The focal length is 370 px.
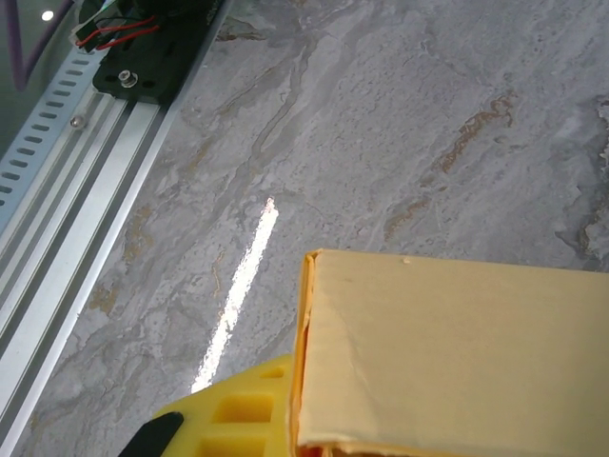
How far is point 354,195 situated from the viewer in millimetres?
224

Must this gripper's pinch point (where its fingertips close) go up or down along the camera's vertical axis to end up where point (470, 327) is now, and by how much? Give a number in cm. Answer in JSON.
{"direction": "up", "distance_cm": 2.0}

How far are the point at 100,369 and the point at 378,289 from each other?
0.685 feet

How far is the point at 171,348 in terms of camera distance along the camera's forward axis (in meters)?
0.209

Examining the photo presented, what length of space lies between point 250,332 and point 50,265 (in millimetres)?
146

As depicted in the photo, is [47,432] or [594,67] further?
[594,67]

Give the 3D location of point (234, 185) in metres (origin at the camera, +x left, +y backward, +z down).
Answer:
(0.046, -0.240, -0.028)

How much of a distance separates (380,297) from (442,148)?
7.33 inches

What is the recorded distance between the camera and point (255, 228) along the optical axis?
8.93 inches

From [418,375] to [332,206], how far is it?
17.4 centimetres

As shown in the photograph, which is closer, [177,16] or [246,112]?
[246,112]

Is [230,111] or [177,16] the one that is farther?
[177,16]

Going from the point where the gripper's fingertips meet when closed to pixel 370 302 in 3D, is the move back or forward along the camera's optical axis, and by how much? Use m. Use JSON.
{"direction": "back", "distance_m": 0.030}

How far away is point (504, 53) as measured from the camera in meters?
0.241

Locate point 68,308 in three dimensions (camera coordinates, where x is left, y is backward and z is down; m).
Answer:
(0.148, -0.229, 0.050)

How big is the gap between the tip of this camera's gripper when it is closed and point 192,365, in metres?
0.134

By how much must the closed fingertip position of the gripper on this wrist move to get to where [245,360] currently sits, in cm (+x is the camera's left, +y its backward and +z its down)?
(3.4, -10.7, 3.6)

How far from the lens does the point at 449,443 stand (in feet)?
0.157

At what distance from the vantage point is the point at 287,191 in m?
0.232

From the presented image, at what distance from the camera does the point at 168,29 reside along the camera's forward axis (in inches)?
11.55

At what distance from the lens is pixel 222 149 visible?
25.2cm

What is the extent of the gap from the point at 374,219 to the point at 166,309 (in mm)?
133

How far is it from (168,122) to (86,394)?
0.184m

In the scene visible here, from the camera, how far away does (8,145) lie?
0.947 feet

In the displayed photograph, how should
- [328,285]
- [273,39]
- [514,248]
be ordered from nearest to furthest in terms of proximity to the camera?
1. [328,285]
2. [514,248]
3. [273,39]

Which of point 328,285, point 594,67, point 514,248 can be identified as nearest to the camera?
point 328,285

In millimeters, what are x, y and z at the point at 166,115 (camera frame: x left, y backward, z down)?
(103, -273, -84)
